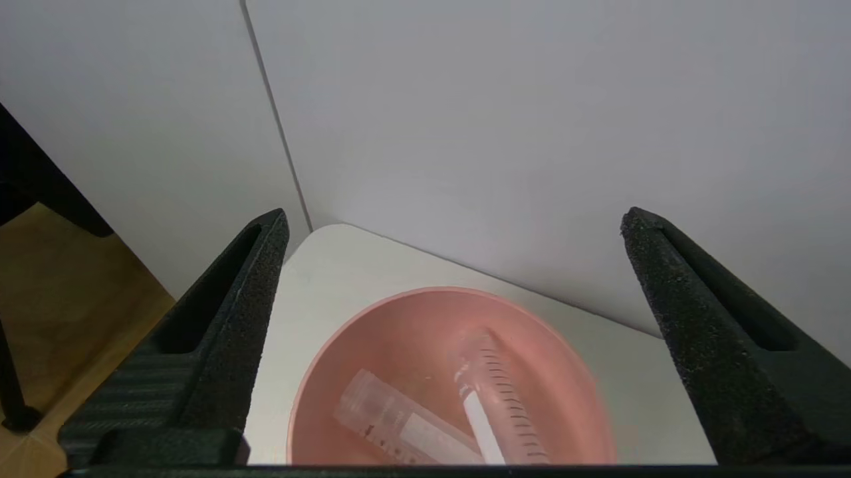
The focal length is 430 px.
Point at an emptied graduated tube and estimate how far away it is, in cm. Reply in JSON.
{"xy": [497, 415], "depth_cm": 25.4}
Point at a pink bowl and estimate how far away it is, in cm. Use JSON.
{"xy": [397, 340], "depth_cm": 26.0}
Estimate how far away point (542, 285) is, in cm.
32.9
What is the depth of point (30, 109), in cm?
46.2
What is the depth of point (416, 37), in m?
0.22
